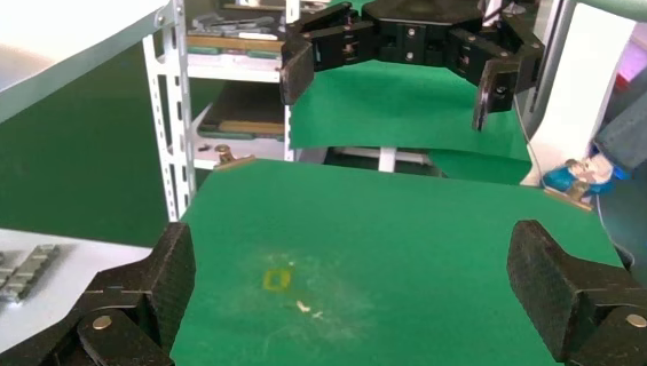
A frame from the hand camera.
Kindly provide the distance between the surface at (261, 92) and the surface at (259, 284). In metres, please. Answer: 1.65 m.
Using depth, how far is the surface at (70, 328) from the surface at (80, 199)? In metres, please. Answer: 2.33 m.
Which one is more in the foreground, the surface at (259, 284) or the surface at (147, 184)? Answer: The surface at (259, 284).
